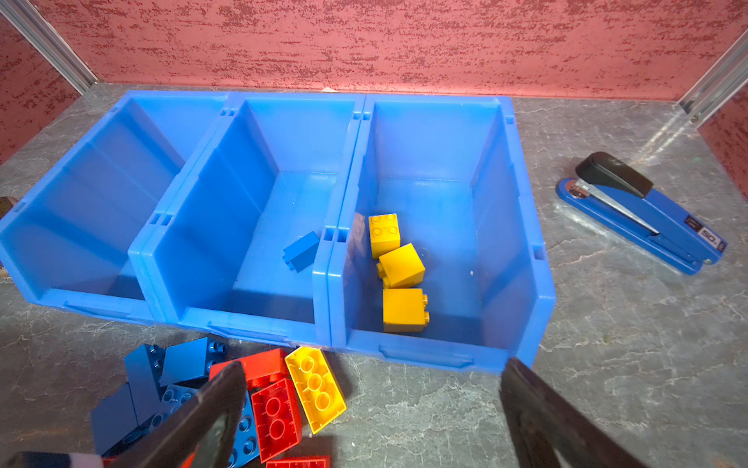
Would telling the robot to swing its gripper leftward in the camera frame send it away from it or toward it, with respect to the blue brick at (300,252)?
Toward it.
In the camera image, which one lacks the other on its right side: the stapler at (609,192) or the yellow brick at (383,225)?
The stapler.
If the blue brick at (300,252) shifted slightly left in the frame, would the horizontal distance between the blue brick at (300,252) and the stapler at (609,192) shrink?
No.
